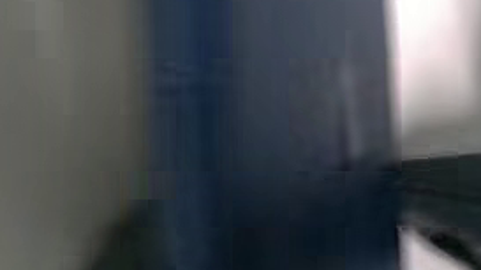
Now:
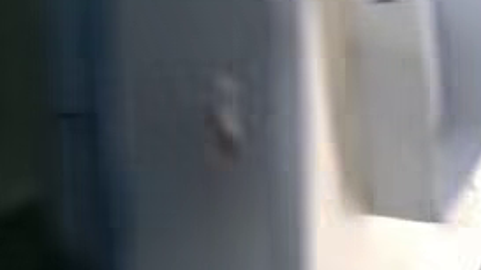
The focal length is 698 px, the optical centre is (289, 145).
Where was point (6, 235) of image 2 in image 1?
on the gripper
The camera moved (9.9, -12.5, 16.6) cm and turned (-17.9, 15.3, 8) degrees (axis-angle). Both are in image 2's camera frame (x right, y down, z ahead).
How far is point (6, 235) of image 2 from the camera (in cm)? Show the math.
In image 1: it moves with the camera, so can't triangulate
Depth ≈ 7.8 cm
